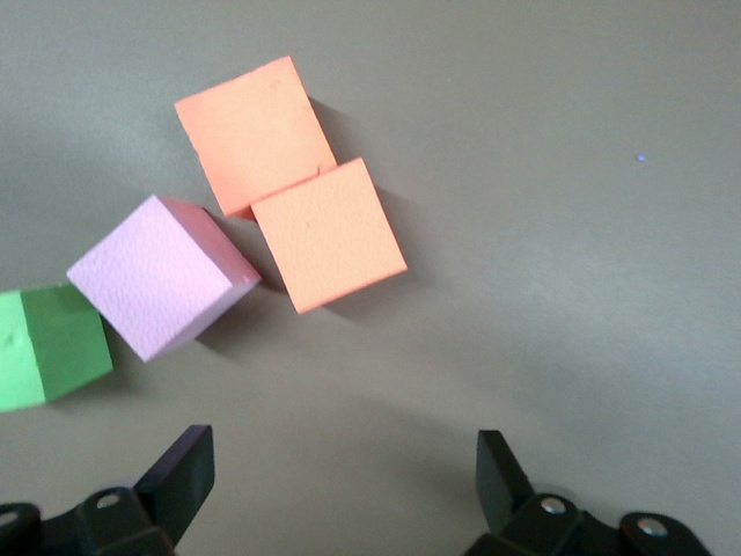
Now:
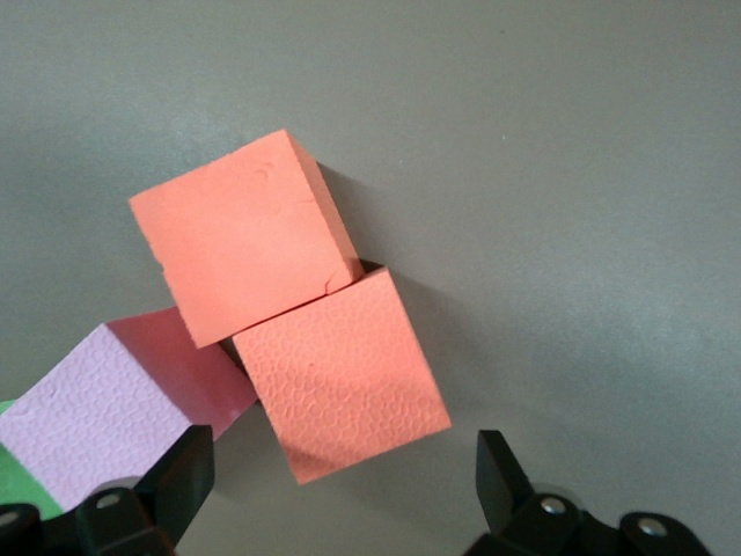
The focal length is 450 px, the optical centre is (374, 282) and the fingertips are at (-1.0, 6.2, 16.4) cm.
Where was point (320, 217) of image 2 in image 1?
[314, 119]
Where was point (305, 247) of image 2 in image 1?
[303, 140]
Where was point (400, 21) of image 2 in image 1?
out of view
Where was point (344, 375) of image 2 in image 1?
[330, 231]
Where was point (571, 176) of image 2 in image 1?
[499, 110]
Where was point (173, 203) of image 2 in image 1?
[207, 107]
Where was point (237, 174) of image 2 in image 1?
[255, 87]
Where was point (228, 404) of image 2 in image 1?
[241, 272]
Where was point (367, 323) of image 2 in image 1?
[347, 195]
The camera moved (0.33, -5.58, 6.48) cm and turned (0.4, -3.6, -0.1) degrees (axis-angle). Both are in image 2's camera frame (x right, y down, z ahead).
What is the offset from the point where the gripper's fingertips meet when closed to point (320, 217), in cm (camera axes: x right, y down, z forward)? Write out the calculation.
Match in image 1: (314, 119)
Lens distortion: small
With the camera's turn undone = (314, 119) rotated by (-0.4, 3.6, 0.1) degrees = (343, 123)
Parallax in y = 123 - 217 = -94 px
Pixels from centre = 123 - 282 = -159 px
Depth = (focal length × move down - pixels from centre × move ahead) / parallax = (450 × (-5.58) - (-159) × 6.48) / (-94) = (-2511 - (-1030.32)) / (-94) = -1480.68 / (-94) = 15.8 cm
Right of the camera = (x - centre x) × depth / focal length = (320 - 374) × 15.8 / 450 = -1.9 cm
Down from the camera = (y - centre y) × depth / focal length = (217 - 282) × 15.8 / 450 = -2.3 cm
From the fingertips = (right, down, depth) - fingertips = (-1.9, -2.3, 15.8) - (-1.0, 6.2, 16.4) = (-0.9, -8.5, -0.6) cm
Between the fingers? no
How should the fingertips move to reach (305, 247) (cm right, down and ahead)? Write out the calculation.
Match in image 1: (303, 140)
Lens distortion: small
With the camera's turn undone = (303, 140) rotated by (-0.4, 3.6, 0.1) degrees = (332, 144)
Parallax in y = 144 - 247 = -103 px
Pixels from centre = 144 - 282 = -138 px
Depth = (focal length × move down - pixels from centre × move ahead) / parallax = (450 × (-5.58) - (-138) × 6.48) / (-103) = (-2511 - (-894.24)) / (-103) = -1616.76 / (-103) = 15.7 cm
Right of the camera = (x - centre x) × depth / focal length = (305 - 374) × 15.7 / 450 = -2.4 cm
Down from the camera = (y - centre y) × depth / focal length = (247 - 282) × 15.7 / 450 = -1.2 cm
From the fingertips = (right, down, depth) - fingertips = (-2.4, -1.2, 15.7) - (-1.0, 6.2, 16.4) = (-1.4, -7.4, -0.7) cm
Between the fingers? no
